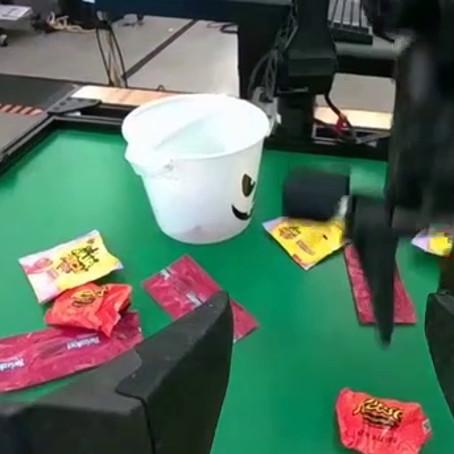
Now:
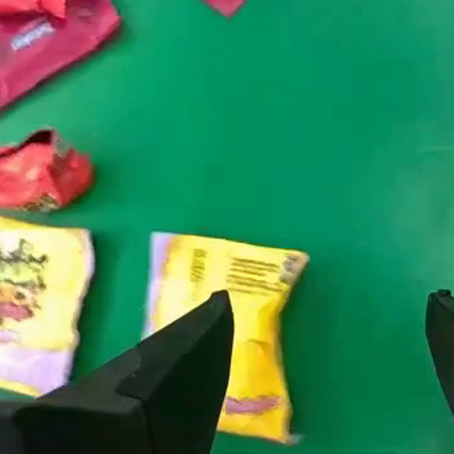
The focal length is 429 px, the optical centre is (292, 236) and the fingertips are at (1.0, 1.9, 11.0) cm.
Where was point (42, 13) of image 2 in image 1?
[96, 331]
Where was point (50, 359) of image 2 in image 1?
out of view
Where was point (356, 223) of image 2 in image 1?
out of view
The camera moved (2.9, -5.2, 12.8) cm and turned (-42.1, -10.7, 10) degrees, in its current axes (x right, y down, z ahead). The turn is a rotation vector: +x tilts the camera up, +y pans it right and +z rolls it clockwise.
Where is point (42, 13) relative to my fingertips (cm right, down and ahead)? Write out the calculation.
In image 1: (96, 331)
Lens distortion: small
Corrected for the turn = (96, 331) rotated by (42.1, 10.7, -10) degrees = (166, 27)
Parallax in x = 166 - 42 = 124 px
Pixels from centre = 166 - 292 = -126 px
Depth = (focal length × move right - pixels from centre × move ahead) / parallax = (429 × 2.9 - (-126) × 12.8) / 124 = (1244.1 - (-1612.8)) / 124 = 2856.9 / 124 = 23.0 cm
Right of the camera ≈ -13.6 cm
Down from the camera ≈ -12.1 cm
Offset = (right, down, depth) - fingertips = (-13.6, -12.1, 23.0) - (1.0, 1.9, 11.0) = (-14.6, -14.0, 12.0) cm
If I closed now, would that point be between the fingertips? no
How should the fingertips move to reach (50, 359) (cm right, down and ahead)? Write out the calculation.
In image 1: out of view, so can't triangulate
Estimated depth ≈ 19.5 cm
Right of the camera = (x - centre x) × depth / focal length = (50 - 292) × 19.5 / 429 = -11.0 cm
Down from the camera = (y - centre y) × depth / focal length = (359 - 236) × 19.5 / 429 = 5.6 cm
Offset = (right, down, depth) - fingertips = (-11.0, 5.6, 19.5) - (1.0, 1.9, 11.0) = (-12.0, 3.7, 8.5) cm
If I closed now, would that point be between the fingertips? no
